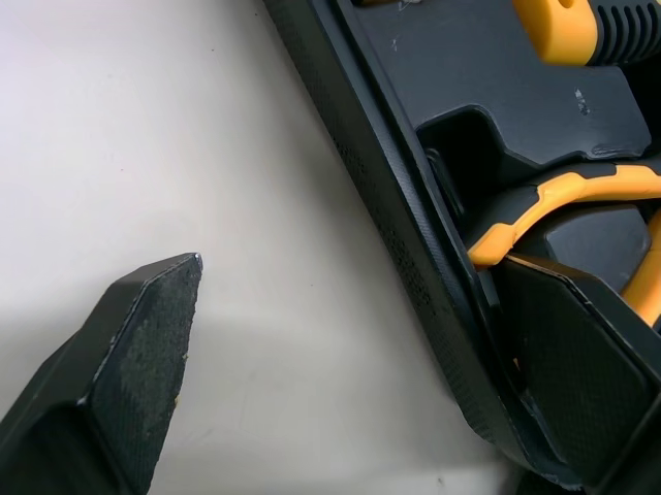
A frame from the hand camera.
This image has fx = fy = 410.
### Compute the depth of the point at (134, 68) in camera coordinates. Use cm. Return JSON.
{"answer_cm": 10.4}

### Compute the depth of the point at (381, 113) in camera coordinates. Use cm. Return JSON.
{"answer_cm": 8.6}

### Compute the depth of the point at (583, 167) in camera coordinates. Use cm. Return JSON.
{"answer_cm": 10.2}

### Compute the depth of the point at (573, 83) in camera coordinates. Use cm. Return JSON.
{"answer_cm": 10.7}

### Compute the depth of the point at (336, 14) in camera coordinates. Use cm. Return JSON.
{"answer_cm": 8.6}

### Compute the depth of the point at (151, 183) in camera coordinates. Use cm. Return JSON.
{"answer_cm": 10.2}

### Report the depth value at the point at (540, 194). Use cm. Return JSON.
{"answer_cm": 9.5}

